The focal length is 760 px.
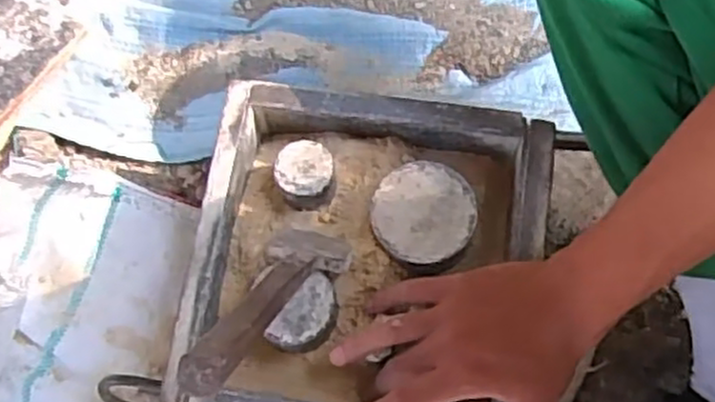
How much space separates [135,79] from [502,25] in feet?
1.10

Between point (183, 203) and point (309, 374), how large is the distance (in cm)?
20.9

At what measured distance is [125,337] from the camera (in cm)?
63.0

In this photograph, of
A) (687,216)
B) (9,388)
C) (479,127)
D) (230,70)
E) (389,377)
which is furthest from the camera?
(230,70)

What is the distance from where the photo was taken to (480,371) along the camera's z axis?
45.6cm

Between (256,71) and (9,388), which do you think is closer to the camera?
(9,388)

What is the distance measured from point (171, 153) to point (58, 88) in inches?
4.78

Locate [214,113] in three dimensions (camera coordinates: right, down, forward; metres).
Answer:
(-0.126, -0.077, 0.672)

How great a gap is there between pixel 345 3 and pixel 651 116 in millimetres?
329

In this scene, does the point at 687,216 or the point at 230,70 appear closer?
the point at 687,216

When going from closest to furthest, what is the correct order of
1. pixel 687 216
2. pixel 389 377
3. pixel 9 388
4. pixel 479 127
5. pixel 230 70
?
pixel 687 216
pixel 389 377
pixel 479 127
pixel 9 388
pixel 230 70

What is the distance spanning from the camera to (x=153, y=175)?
67.0 centimetres

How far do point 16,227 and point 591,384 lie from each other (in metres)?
0.48

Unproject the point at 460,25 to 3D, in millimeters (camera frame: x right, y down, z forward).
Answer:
(94, -160, 693)

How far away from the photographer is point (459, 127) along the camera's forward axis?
0.55 meters

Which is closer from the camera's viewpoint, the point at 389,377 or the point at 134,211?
the point at 389,377

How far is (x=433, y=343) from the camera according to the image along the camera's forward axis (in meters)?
0.47

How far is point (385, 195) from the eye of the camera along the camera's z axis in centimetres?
53.3

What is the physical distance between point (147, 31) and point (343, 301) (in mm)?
323

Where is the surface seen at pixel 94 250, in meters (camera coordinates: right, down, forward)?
(-0.226, 0.042, 0.656)

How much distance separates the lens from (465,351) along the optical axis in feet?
1.51

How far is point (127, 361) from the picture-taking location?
0.62 meters

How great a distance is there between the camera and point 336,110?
554mm
